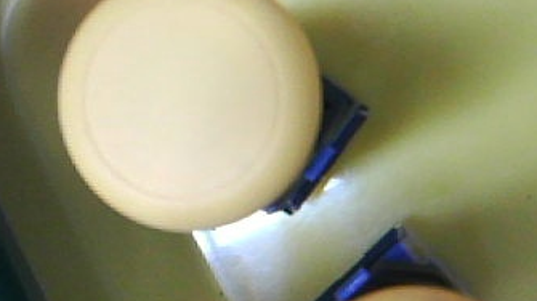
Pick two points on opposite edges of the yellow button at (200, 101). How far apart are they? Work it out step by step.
True span ≈ 3.9 cm
Edges: (58, 101), (321, 101)
Span in pixels = 321 − 58 = 263 px
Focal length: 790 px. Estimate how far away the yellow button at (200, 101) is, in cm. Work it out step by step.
Distance from the camera = focal length × true span ÷ span in pixels = 790 × 3.9 ÷ 263 = 11.7 cm
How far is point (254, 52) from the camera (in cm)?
11.4
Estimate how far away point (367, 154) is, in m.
0.190
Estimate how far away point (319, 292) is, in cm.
19.1
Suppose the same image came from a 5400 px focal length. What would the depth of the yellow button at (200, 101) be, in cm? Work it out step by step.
Distance from the camera = focal length × true span ÷ span in pixels = 5400 × 3.9 ÷ 263 = 80.1 cm
